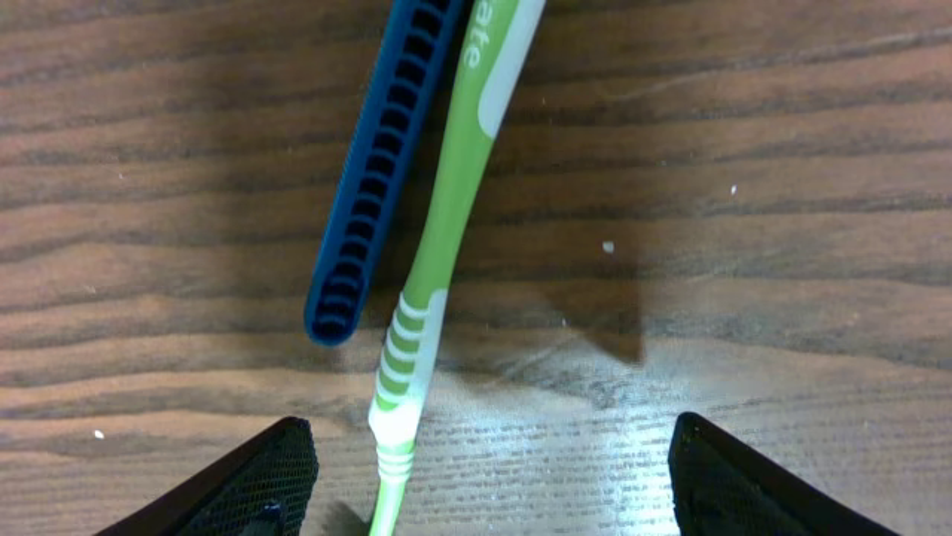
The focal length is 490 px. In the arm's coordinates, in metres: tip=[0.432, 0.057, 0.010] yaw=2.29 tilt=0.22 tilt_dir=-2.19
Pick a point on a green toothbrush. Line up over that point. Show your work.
Green toothbrush: at (503, 21)
Going straight down, the gripper lands at: (480, 392)
Gap right in the picture ≈ 0.003 m
Gap up in the picture ≈ 0.077 m
Picture right, in the arm's axes = (cos(yaw), sin(yaw)) = (cos(2.29), sin(2.29)) = (-0.659, 0.752)
Picture up, in the arm's axes = (-sin(yaw), cos(yaw)) = (-0.752, -0.659)
Move = gap right * picture right + gap up * picture up = 0.003 * (-0.659, 0.752) + 0.077 * (-0.752, -0.659) = (-0.060, -0.048) m
New position = tip + move = (0.432, 0.057) + (-0.060, -0.048) = (0.372, 0.009) m
Distance to move = sqrt((-0.060)^2 + (-0.048)^2) = 0.077 m
Lined up to begin with (within 0.02 m)? 0.077 >= 0.02, so no
